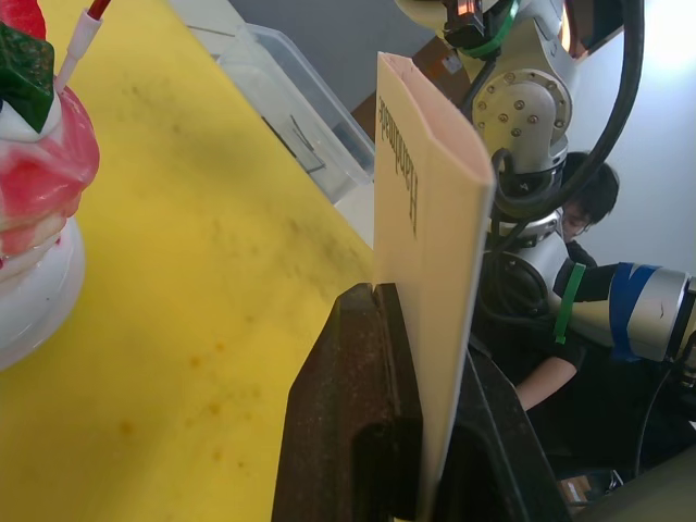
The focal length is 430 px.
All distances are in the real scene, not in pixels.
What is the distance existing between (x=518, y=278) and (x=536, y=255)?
0.072 ft

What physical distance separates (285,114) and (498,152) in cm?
30.0

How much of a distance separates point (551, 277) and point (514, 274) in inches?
1.18

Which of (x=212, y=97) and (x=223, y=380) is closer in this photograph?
(x=223, y=380)

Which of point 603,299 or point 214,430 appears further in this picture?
point 603,299

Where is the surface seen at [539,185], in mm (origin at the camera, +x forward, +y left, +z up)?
(275, -127, 48)

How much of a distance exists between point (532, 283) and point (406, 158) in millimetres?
275

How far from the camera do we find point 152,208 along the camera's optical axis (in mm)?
242

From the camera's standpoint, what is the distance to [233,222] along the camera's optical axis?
29.2 cm

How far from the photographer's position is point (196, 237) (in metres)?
0.255

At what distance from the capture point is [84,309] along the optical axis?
0.580 feet

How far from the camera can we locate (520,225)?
0.280 metres

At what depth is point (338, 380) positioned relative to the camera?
2.42 inches

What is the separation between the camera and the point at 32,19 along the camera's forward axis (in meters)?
0.116

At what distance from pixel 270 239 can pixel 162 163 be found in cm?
8.8

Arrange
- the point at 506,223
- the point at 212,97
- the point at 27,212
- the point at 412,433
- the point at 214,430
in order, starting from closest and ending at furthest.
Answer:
the point at 412,433, the point at 27,212, the point at 214,430, the point at 506,223, the point at 212,97

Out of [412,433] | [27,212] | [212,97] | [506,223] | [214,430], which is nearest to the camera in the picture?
[412,433]

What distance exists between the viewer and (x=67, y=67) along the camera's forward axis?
0.411ft

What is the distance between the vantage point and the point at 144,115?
0.285m

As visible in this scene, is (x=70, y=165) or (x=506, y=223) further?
(x=506, y=223)

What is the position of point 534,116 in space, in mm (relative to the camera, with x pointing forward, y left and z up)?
(251, -113, 85)

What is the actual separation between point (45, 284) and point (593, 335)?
0.331 meters

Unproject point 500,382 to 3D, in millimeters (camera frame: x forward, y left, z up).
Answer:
(68, -25, -19)
